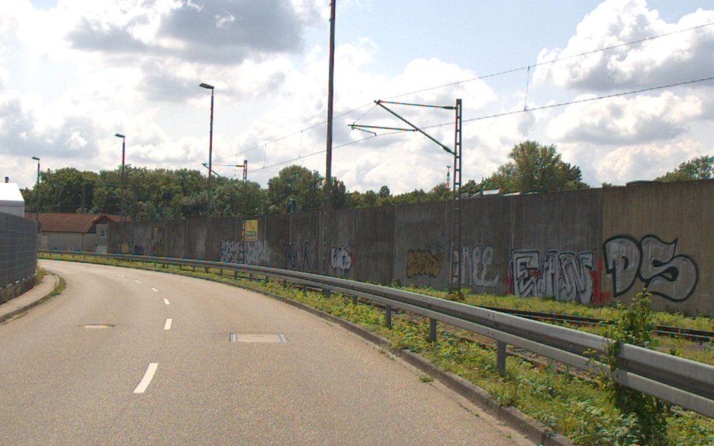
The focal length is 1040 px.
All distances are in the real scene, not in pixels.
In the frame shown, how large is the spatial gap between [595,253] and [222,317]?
1731cm

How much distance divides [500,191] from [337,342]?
28.5m

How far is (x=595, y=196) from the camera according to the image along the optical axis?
122 feet

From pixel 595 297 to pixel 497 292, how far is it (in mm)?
6824

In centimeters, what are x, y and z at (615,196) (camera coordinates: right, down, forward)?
(888, -87, 3609)

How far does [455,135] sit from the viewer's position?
41.6 m

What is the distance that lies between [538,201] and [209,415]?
32.0 meters

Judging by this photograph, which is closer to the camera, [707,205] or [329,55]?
[329,55]

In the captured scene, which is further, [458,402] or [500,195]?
[500,195]

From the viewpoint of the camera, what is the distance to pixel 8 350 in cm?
1589

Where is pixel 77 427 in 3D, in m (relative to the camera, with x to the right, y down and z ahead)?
(-2.46, 1.72, 9.10)

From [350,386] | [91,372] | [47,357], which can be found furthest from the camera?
[47,357]

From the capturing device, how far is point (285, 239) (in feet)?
234

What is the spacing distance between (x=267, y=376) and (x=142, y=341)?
549 cm

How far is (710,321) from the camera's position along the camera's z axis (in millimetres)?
31225

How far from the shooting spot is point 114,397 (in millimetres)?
10960

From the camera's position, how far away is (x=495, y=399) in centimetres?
997

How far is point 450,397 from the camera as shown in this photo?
36.3 feet

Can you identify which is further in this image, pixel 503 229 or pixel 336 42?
pixel 503 229

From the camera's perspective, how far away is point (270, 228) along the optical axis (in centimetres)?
7500

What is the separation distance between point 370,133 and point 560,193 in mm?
7497

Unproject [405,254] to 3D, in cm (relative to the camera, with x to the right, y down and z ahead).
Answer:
(242, 152, 5233)

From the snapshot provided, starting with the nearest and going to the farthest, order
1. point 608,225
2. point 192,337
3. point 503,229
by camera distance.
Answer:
1. point 192,337
2. point 608,225
3. point 503,229
